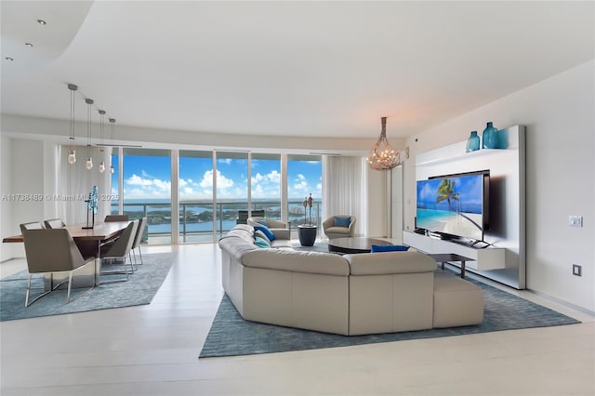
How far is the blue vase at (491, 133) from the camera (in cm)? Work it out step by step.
Edge pixels: (490, 121), (490, 149)
Physical size ~ 36.8 cm
Size in pixels = 149 - 121 = 28 px
Focal length ~ 290 px
Depth = focal length * physical size / size in pixels = 290 * 36.8 / 28 = 381.1 cm
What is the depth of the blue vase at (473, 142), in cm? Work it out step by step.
Edge pixels: (472, 130), (472, 151)
Physical size ~ 30.4 cm
Size in pixels = 151 - 130 = 21 px
Depth = focal length * physical size / size in pixels = 290 * 30.4 / 21 = 419.8 cm
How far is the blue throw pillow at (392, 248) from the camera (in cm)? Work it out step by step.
Edge pixels: (370, 248), (409, 248)
Physical size ~ 38.4 cm
Size in pixels = 409 - 370 = 39 px
Depth = focal length * physical size / size in pixels = 290 * 38.4 / 39 = 285.5 cm
